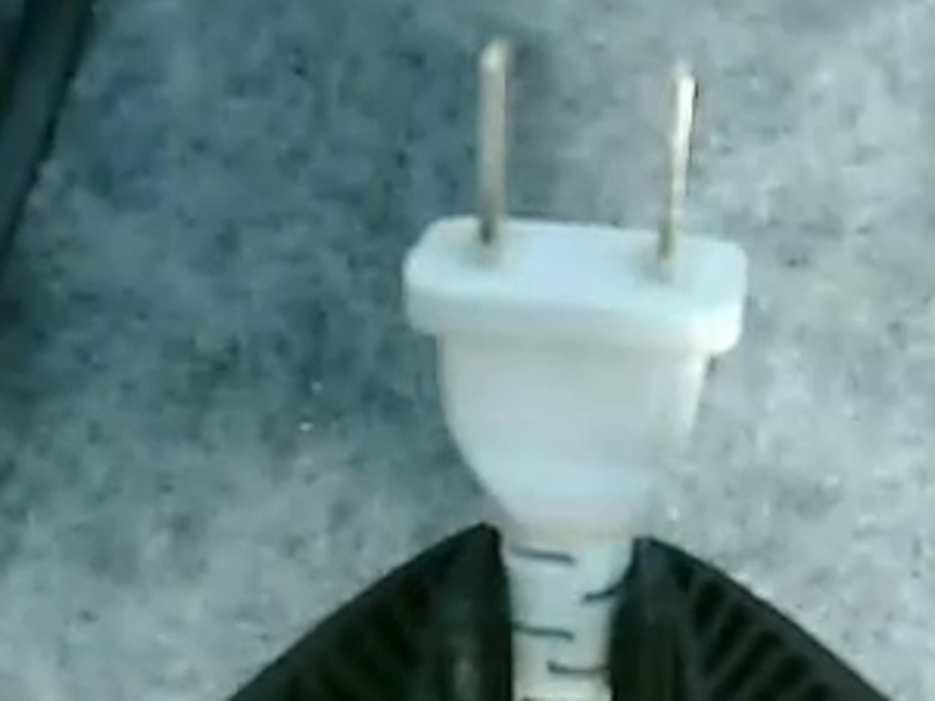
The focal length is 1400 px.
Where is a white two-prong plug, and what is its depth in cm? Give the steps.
Position in the image: (578, 334)
Endpoints: (410, 312), (693, 418)
Apparent span = √((693 − 410)² + (418 − 312)²) = 302 px
Actual span ≈ 2.4 cm
Distance from the camera = focal length × actual span ÷ apparent span = 1400 × 2.4 ÷ 302 = 11.1 cm
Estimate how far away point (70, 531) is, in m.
0.142
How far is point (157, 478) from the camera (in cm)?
14.3
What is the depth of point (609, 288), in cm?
11.1
